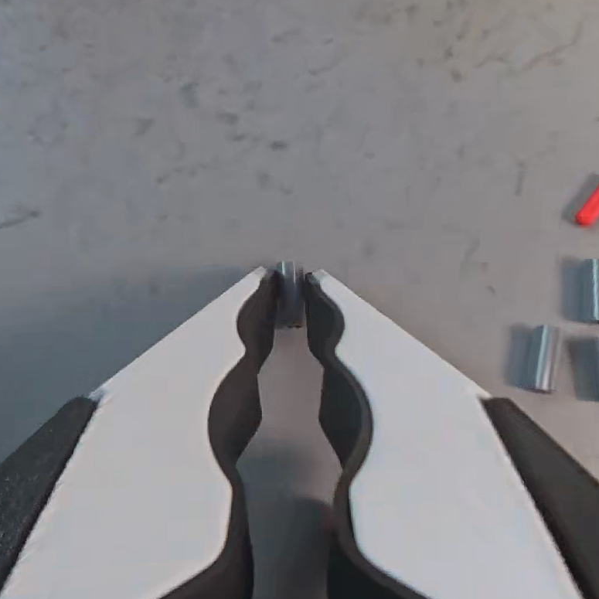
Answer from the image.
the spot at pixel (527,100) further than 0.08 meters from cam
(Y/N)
Y
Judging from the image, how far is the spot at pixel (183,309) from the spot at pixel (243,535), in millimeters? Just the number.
90
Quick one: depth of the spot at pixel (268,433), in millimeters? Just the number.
151
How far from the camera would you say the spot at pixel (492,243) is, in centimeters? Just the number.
16.3
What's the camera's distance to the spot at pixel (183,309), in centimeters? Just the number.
15.6
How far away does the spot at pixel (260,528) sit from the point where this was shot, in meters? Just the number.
0.146
